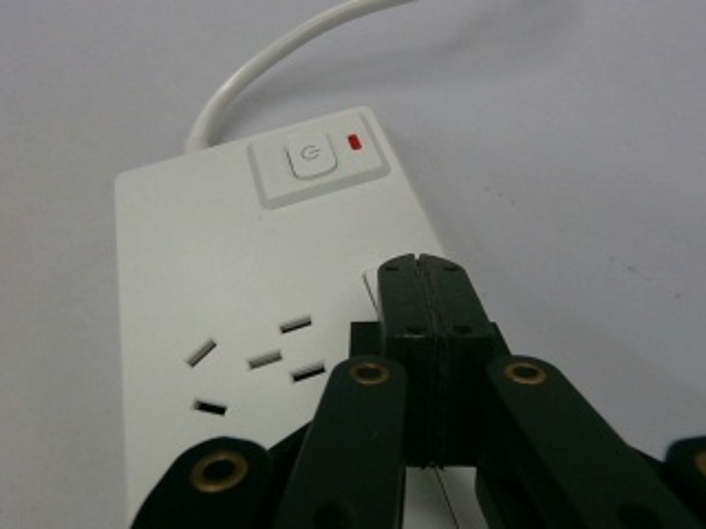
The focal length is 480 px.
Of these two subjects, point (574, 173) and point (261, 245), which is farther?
point (574, 173)

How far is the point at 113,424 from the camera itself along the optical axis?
134 millimetres

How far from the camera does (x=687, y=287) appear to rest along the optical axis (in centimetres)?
13.6

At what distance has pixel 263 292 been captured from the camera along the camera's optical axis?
0.402ft

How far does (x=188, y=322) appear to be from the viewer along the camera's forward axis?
4.75 inches

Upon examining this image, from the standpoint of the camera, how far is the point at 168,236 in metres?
0.136

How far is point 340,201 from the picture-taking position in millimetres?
135

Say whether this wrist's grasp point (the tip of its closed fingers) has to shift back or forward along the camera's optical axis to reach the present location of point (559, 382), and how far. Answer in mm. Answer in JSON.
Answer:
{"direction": "back", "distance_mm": 45}

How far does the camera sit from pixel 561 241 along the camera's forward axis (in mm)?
149

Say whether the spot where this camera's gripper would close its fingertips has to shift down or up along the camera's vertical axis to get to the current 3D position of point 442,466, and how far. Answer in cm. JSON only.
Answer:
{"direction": "down", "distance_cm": 2.7}

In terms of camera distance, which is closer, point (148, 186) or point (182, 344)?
point (182, 344)

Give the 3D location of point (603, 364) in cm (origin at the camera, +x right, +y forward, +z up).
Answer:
(6.8, 12.7, -2.7)

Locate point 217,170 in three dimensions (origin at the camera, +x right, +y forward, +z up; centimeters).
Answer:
(-4.1, 14.6, 2.8)

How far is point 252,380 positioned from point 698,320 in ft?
0.402

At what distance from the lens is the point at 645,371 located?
12.5 cm

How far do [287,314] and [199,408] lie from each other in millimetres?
29

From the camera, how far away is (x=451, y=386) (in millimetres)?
76

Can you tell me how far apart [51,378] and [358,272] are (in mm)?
97

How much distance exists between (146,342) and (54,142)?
12.5 centimetres

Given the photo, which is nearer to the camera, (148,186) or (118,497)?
(118,497)

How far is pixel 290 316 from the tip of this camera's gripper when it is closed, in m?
0.030

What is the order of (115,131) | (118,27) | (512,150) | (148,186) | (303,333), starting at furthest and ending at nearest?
(118,27) > (115,131) > (512,150) > (148,186) > (303,333)

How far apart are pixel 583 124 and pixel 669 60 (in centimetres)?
5.4

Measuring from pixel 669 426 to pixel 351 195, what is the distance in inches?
4.04

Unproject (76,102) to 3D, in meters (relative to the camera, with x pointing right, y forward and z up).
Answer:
(-0.118, 0.209, 0.070)

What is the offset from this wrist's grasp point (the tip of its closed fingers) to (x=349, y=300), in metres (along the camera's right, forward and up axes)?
(-0.015, 0.007, -0.003)

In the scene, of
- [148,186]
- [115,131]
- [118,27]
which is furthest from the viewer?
[118,27]
